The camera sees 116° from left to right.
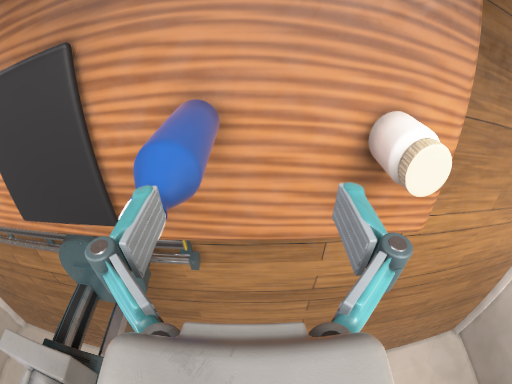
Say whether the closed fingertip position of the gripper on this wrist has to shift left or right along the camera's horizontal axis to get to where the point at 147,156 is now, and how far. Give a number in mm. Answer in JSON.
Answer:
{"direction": "left", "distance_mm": 84}

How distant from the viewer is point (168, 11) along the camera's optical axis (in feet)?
0.819

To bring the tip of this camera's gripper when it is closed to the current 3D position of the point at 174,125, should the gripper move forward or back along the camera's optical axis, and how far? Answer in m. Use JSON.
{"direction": "forward", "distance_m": 0.094}

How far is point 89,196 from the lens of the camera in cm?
38.5

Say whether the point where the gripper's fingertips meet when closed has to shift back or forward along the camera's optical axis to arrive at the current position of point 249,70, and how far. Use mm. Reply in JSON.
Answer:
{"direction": "forward", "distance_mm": 165}

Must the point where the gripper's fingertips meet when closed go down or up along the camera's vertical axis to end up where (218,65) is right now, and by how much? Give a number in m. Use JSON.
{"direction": "up", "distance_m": 0.168}

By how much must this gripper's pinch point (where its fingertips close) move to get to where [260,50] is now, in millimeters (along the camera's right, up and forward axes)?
(10, 184, 150)

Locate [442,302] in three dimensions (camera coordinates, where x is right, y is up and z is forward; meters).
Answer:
(1.652, -0.979, 1.661)

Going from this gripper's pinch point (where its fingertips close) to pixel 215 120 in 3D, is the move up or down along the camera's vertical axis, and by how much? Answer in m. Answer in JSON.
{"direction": "up", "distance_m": 0.096}

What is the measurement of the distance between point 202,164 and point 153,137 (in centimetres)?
5.2

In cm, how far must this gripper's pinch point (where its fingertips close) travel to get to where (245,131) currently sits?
23.3

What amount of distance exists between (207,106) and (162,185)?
16.5 cm

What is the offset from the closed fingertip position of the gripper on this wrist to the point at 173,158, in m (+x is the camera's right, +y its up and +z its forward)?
(-0.062, 0.032, 0.058)

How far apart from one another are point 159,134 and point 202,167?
5.0cm

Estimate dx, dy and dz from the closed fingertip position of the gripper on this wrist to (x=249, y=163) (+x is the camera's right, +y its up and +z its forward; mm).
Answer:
(-5, 48, 243)

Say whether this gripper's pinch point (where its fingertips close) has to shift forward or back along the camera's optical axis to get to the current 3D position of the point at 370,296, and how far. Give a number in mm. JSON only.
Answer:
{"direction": "back", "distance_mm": 59}

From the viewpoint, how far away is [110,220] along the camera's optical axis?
1.370 ft

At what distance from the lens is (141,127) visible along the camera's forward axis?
0.340m

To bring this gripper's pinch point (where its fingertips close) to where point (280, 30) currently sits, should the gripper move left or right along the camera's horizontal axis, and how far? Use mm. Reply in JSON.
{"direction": "right", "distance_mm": 35}

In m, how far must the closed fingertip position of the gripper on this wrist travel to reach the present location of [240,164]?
0.249
